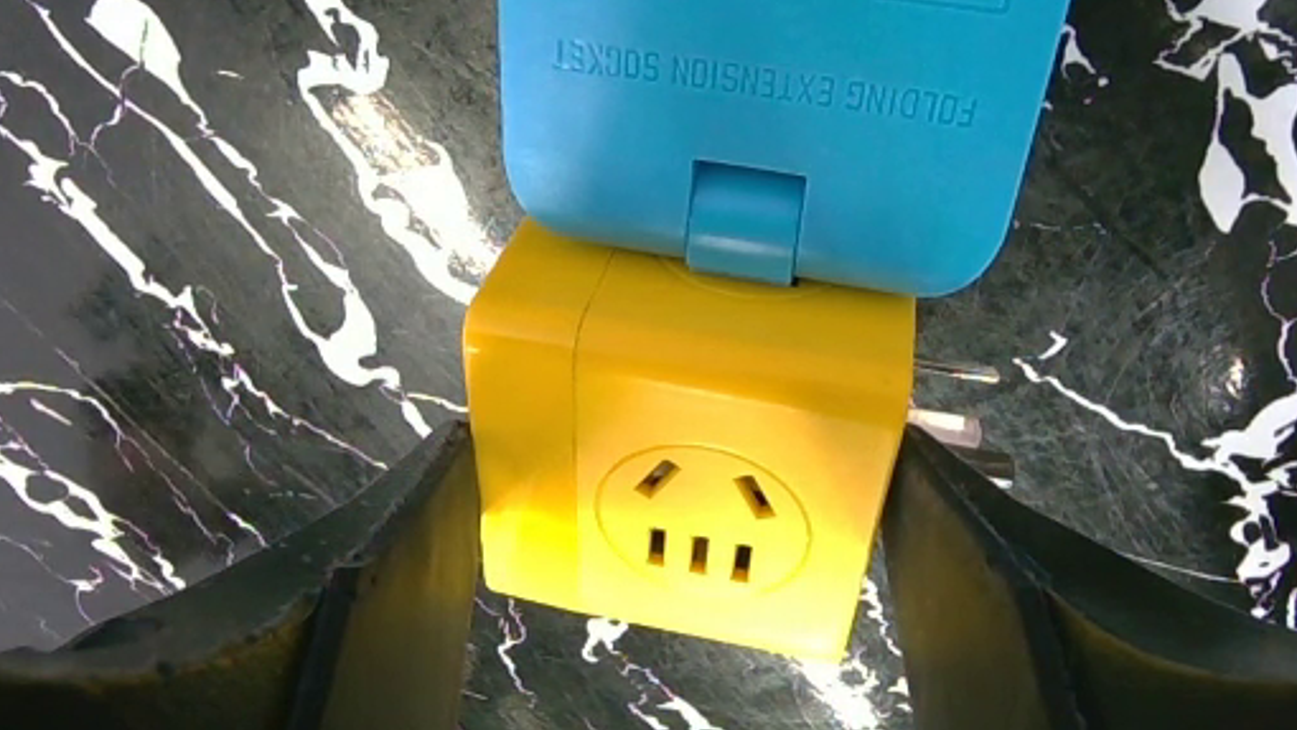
Would the yellow cube socket go between two walls 10 centimetres apart?
Answer:
yes
How far off is the yellow cube socket from whoever took this picture?
Answer:
Along the camera's viewing axis, the yellow cube socket is 13.0 centimetres out.
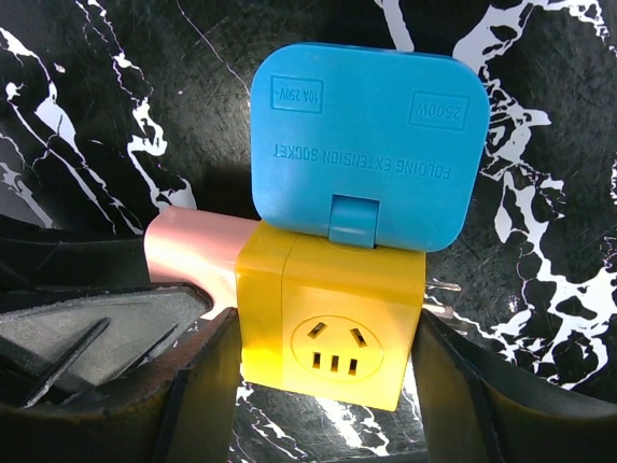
How far off is the yellow cube socket from whoever took this picture?
Answer:
Along the camera's viewing axis, the yellow cube socket is 13.1 centimetres out.
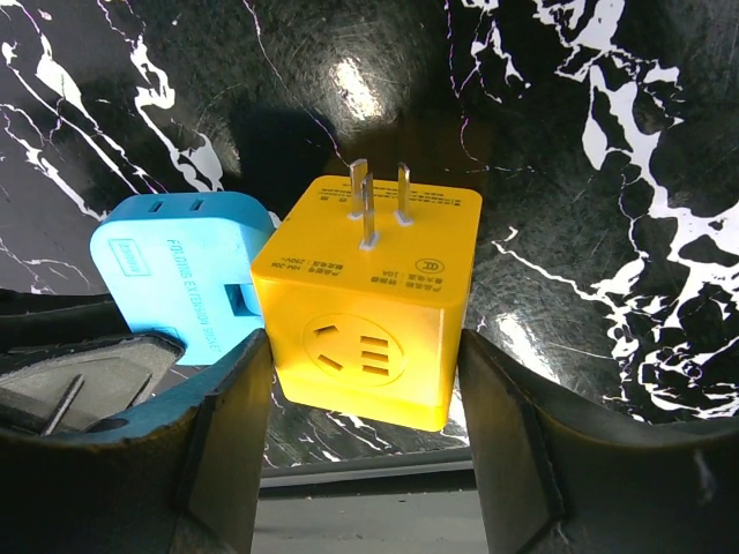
How far off is the blue block from whoever took this picture?
Answer:
Along the camera's viewing axis, the blue block is 14.2 centimetres out.
